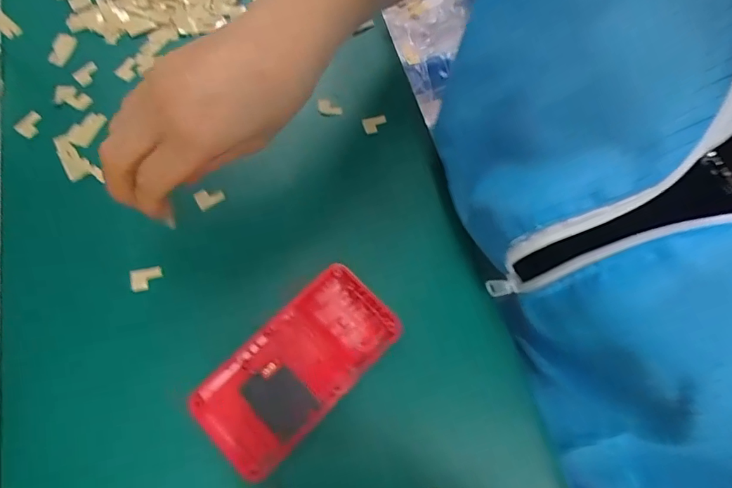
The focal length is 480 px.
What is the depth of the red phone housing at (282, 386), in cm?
28.4
